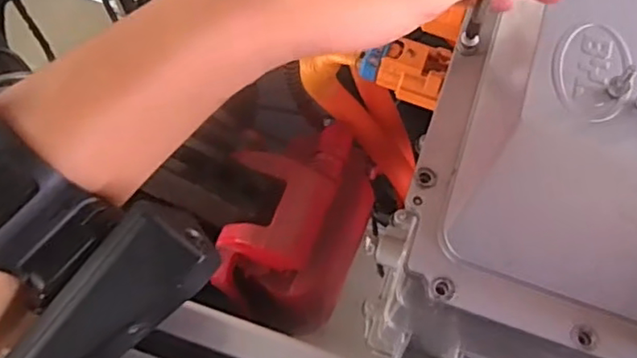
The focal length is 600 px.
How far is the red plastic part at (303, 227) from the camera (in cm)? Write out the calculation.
Endpoints: (332, 122), (285, 332)
True size ≈ 15.5 cm
Size in the image = √((332 − 285)² + (332 − 122)²) = 215 px
Depth = focal length × true size / size in the image = 600 × 15.5 / 215 = 43.3 cm
